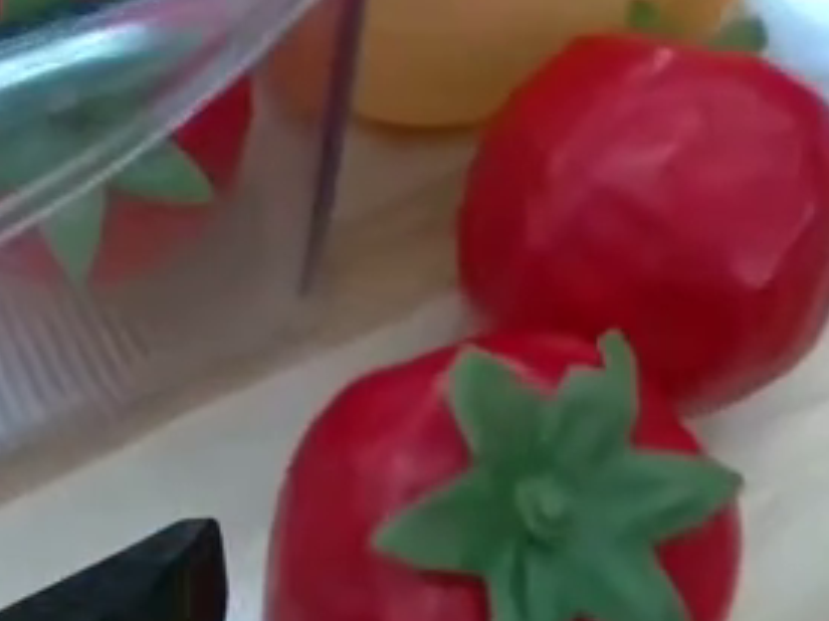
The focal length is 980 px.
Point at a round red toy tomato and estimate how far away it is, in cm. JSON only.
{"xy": [504, 556], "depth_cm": 11.4}
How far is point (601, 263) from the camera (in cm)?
14.7
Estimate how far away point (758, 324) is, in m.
0.15
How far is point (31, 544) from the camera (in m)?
0.17
